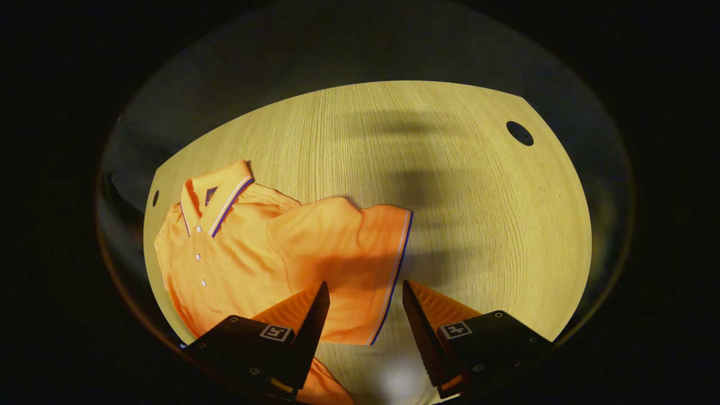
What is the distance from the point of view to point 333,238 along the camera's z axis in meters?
0.16

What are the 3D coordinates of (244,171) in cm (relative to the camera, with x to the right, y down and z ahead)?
(-15.0, -5.2, 19.3)

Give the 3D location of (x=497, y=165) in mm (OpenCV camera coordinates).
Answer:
(164, -57, 167)

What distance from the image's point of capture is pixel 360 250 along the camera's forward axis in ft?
0.50

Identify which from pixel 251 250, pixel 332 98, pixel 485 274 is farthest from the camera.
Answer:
pixel 332 98

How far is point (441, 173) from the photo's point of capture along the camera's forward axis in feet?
0.57

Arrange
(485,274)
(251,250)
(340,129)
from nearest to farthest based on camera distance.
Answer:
1. (485,274)
2. (251,250)
3. (340,129)

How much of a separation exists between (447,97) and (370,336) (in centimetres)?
36.4

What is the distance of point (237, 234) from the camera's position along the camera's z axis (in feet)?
0.56

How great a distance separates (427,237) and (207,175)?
327mm

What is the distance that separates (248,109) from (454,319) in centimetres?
43.6

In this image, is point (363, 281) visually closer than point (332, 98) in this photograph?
Yes

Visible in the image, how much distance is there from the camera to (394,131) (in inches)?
7.76

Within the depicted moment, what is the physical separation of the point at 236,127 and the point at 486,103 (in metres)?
0.45

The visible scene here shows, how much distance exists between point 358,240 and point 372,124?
15.9 centimetres

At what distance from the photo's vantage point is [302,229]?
16.8 cm

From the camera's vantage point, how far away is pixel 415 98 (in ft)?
0.70

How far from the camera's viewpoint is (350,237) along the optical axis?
157mm

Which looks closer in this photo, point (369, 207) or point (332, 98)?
point (369, 207)

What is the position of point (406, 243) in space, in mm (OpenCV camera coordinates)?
(41, 37, 156)

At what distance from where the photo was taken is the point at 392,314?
0.453ft

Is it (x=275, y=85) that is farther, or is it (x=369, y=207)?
(x=275, y=85)
